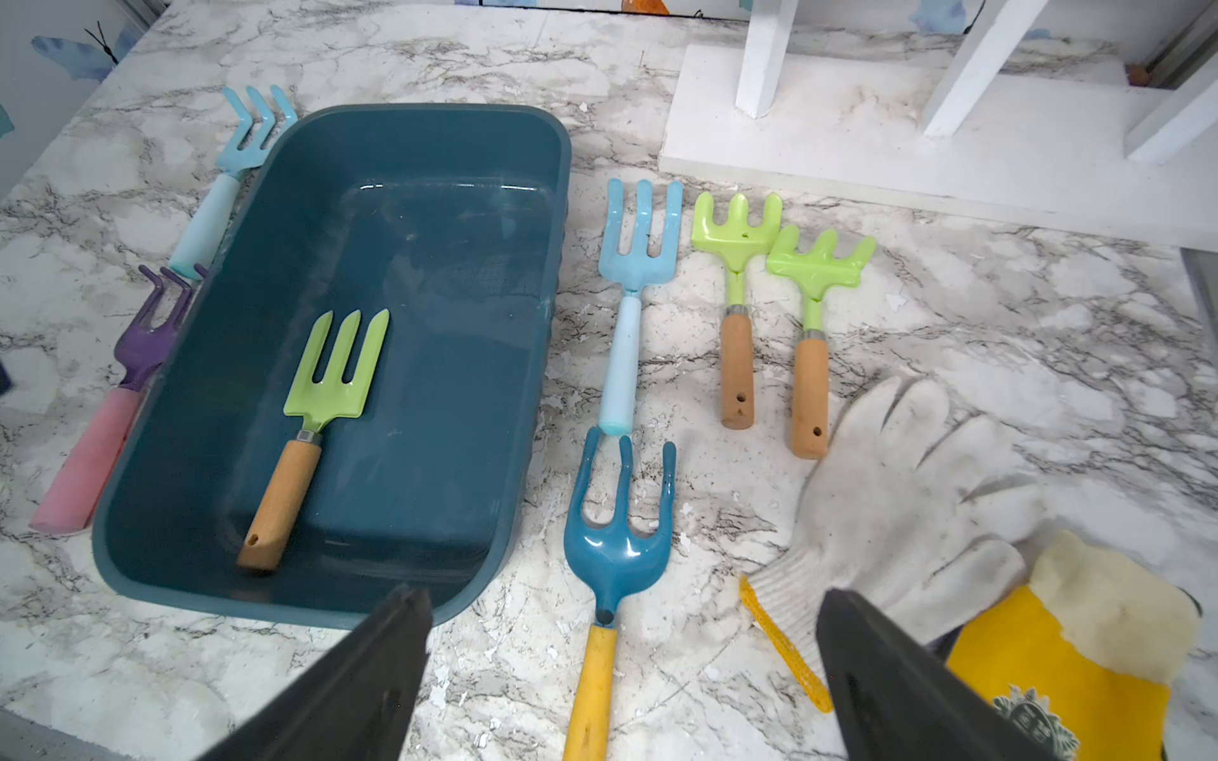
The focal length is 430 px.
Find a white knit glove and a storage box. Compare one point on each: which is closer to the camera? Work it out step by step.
White knit glove: pixel (903, 501), depth: about 27.6 cm
Storage box: pixel (427, 296), depth: about 36.0 cm
Depths: 27.6 < 36.0
Closer: white knit glove
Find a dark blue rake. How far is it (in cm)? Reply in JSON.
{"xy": [615, 547], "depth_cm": 27.7}
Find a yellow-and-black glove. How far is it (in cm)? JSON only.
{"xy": [1068, 664], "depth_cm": 23.0}
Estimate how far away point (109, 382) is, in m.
0.357
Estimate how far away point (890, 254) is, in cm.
35.1
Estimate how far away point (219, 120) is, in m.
0.463
